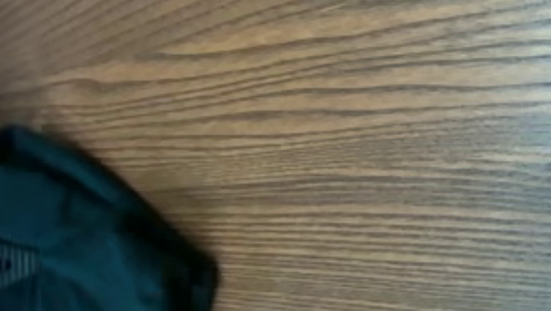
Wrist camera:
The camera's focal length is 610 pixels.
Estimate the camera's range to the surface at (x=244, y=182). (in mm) 311 mm.
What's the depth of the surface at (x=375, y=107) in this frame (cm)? 25.5 cm.
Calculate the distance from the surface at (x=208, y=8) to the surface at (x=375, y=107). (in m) 0.103 m.
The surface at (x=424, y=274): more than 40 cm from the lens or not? No.
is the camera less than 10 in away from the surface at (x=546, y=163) Yes.
